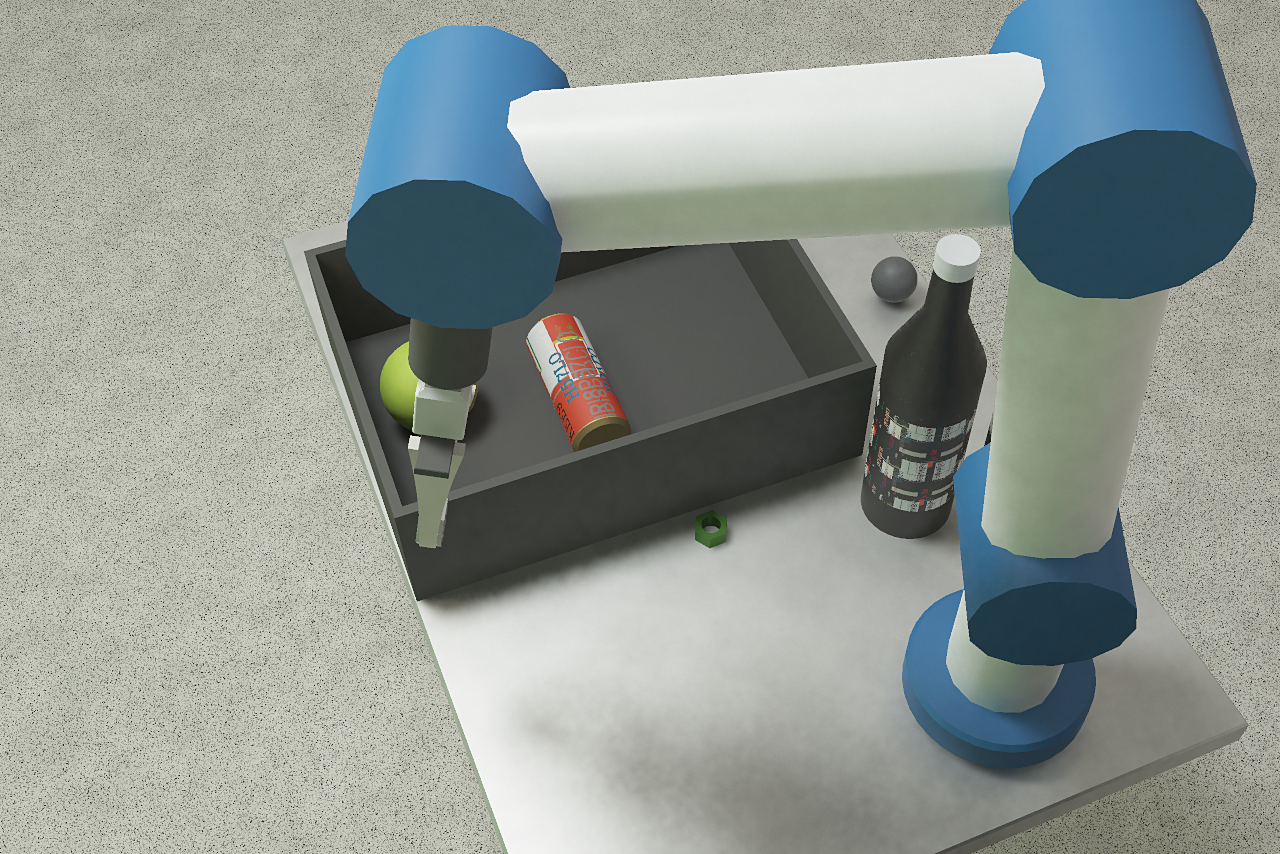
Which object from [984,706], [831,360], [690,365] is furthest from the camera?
[690,365]

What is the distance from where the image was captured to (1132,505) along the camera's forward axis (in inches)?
80.71

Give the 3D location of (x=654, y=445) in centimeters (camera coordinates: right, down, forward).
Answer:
(1.1, 1.4, 116.6)

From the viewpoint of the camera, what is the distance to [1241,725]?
1.128m

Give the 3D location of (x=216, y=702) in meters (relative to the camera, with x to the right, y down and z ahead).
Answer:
(-0.538, 0.350, 1.894)

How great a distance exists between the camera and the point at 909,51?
2.658m

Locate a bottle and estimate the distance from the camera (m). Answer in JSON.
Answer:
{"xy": [926, 402], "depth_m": 1.095}

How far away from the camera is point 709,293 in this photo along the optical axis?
1.406 meters

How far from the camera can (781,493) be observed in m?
1.267

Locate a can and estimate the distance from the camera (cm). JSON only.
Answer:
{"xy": [576, 382], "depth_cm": 127.5}

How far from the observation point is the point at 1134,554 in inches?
78.79

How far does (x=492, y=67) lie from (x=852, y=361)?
542mm

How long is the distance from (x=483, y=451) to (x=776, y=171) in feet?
2.089

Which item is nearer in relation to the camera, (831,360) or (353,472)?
(831,360)

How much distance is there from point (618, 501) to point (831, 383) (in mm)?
196

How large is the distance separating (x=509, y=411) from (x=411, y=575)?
0.207 meters

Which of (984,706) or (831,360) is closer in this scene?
(984,706)

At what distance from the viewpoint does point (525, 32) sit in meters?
2.714

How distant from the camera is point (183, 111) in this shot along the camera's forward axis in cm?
259.9
